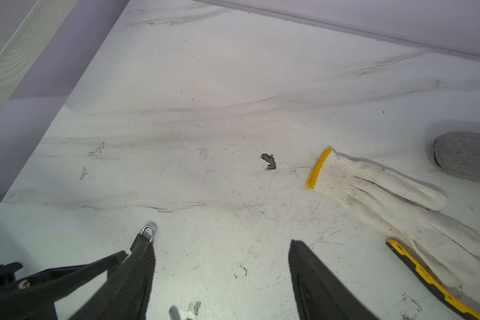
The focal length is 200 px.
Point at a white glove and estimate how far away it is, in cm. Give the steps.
Position in the image: (381, 200)
Endpoints: (388, 236), (423, 184)
Apparent span = √((423 - 388)² + (236 - 184)²) = 63 px
Physical span ≈ 8.4 cm
Distance from the camera = focal length × physical span / apparent span = 200 × 8.4 / 63 = 26.7 cm
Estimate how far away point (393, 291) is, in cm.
25.6
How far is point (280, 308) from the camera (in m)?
0.279
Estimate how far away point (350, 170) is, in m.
0.298
